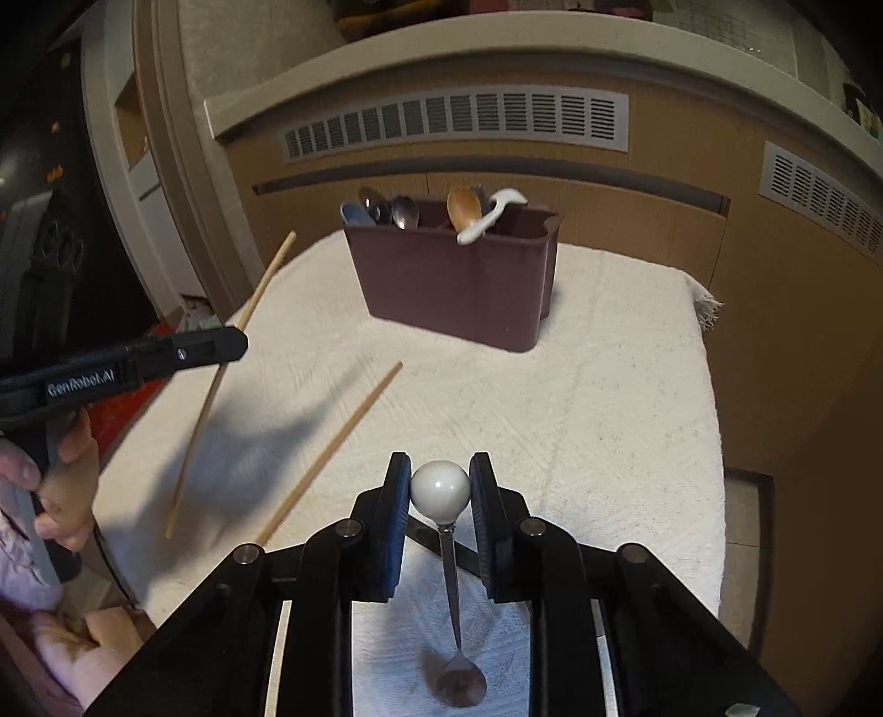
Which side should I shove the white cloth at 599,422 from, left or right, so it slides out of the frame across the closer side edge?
left
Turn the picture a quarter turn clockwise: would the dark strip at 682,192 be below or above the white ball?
below
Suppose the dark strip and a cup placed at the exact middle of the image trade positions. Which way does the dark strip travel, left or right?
left
